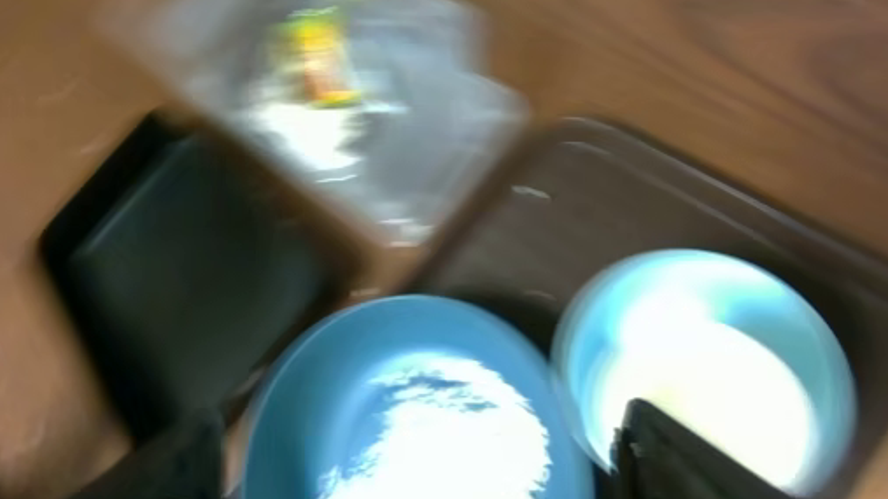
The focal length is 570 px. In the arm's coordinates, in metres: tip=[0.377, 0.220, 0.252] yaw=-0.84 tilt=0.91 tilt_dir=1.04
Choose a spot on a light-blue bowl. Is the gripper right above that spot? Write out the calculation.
Light-blue bowl: pixel (738, 293)
Spot straight below the gripper: (581, 485)
Gap right in the picture ≈ 0.089 m
Gap up in the picture ≈ 0.091 m
Picture right, in the arm's axes = (cos(yaw), sin(yaw)) = (cos(-0.84), sin(-0.84)) = (0.667, -0.745)
Picture up, in the arm's axes = (-sin(yaw), cos(yaw)) = (0.745, 0.667)
Move = gap right × picture right + gap up × picture up = 0.089 × (0.667, -0.745) + 0.091 × (0.745, 0.667) = (0.127, -0.006) m
Target = tip + move = (0.377, 0.220) + (0.127, -0.006) = (0.504, 0.214) m
Distance to move = √(0.127² + (-0.006)²) = 0.127 m
Lined up (within 0.02 m)? 0.127 ≥ 0.02, so no
